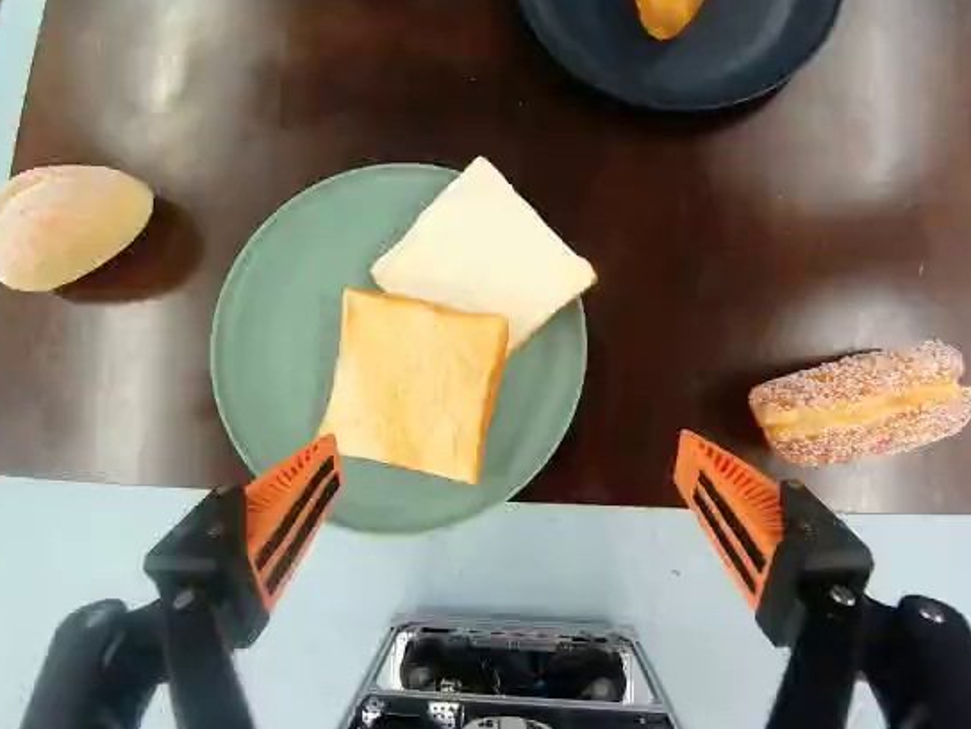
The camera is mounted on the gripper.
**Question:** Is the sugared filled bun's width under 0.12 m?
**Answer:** yep

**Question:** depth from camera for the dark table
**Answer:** Looks like 0.325 m.

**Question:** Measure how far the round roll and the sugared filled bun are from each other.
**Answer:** Somewhere around 0.505 m.

